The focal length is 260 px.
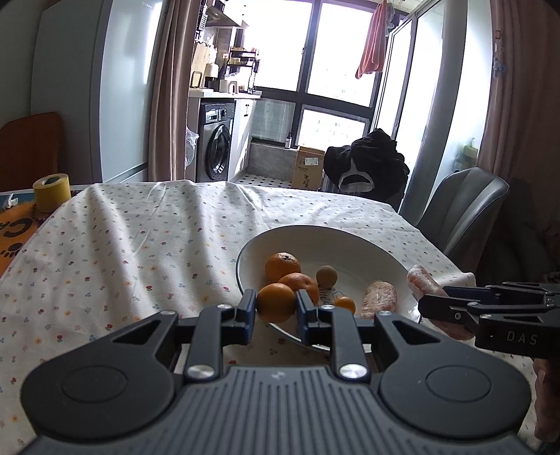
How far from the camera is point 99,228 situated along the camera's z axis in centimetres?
32.1

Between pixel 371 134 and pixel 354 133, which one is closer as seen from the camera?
pixel 371 134

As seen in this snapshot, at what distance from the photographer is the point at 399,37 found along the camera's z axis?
1725mm

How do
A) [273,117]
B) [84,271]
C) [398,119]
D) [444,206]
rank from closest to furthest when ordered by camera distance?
[84,271]
[444,206]
[398,119]
[273,117]

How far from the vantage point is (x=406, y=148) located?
64.00 inches

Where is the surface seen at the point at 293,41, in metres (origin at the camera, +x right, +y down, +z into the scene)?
(0.186, -2.110, 2.286)

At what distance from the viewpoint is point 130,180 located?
39.76 inches

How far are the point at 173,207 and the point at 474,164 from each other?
1434 mm

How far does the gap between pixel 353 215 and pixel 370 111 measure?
2482 millimetres

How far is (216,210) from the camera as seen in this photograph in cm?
44.1

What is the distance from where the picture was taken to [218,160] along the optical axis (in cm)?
196.4

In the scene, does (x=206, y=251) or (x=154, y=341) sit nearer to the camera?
(x=154, y=341)

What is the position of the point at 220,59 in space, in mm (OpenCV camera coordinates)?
(-612, -1903, 2348)

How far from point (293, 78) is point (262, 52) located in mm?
487

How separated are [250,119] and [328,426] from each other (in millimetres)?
2837

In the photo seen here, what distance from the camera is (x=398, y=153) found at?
48.32 inches

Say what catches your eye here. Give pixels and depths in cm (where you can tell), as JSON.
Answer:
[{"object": "round orange mandarin", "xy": [277, 303], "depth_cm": 13.2}, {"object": "yellow tape roll", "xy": [51, 191]}, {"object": "flowered white tablecloth", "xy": [140, 245], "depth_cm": 31.6}]

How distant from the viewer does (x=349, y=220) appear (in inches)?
19.21
